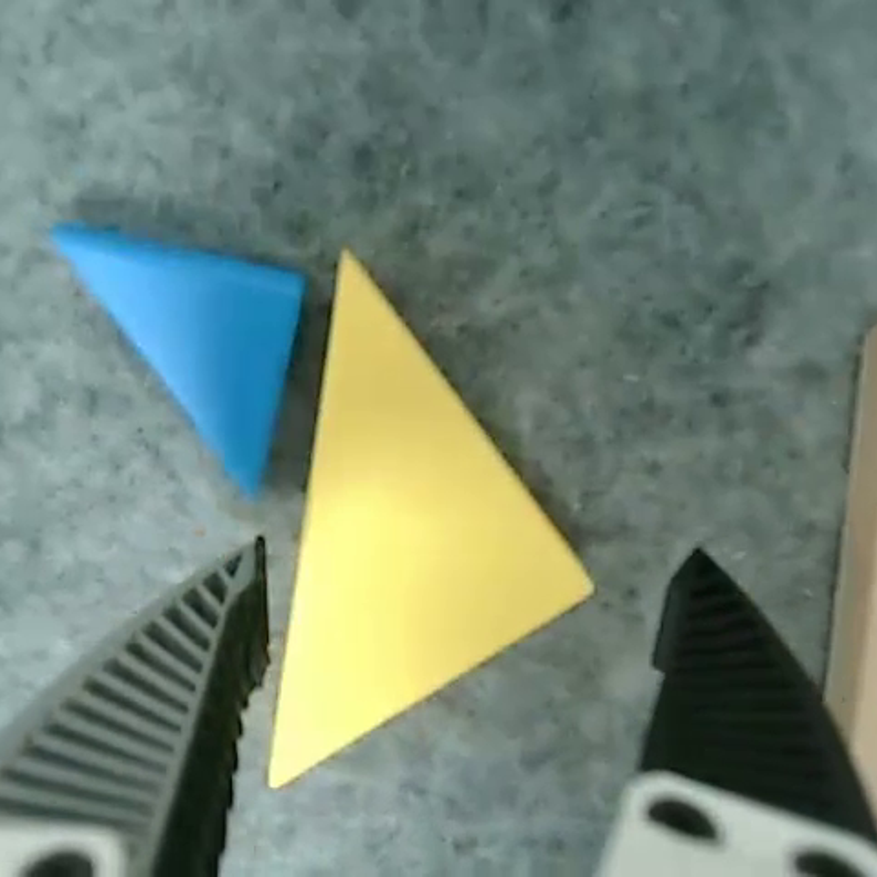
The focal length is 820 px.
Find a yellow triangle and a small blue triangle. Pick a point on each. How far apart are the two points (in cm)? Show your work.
Yellow triangle: pixel (408, 549), depth: about 13.0 cm
Small blue triangle: pixel (198, 327), depth: about 11.7 cm
Difference across the image: about 4.5 cm
Depth difference = 13.0 - 11.7 = 1.3 cm
Total distance = sqrt(difference across the image^2 + depth difference^2) = sqrt(4.5^2 + 1.3^2) = 4.7 cm
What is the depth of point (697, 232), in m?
0.116
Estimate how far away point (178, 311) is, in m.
0.116
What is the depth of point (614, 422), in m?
0.128
